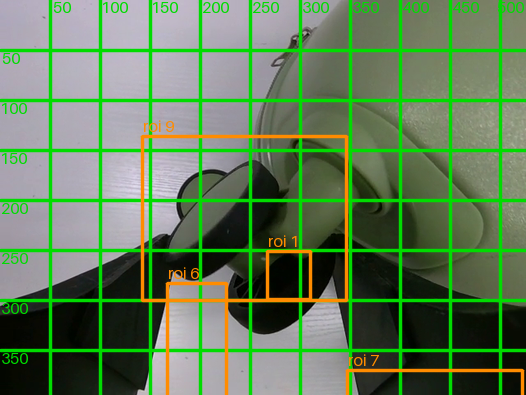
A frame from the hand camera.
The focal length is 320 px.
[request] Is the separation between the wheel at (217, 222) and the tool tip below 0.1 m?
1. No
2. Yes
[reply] 2.
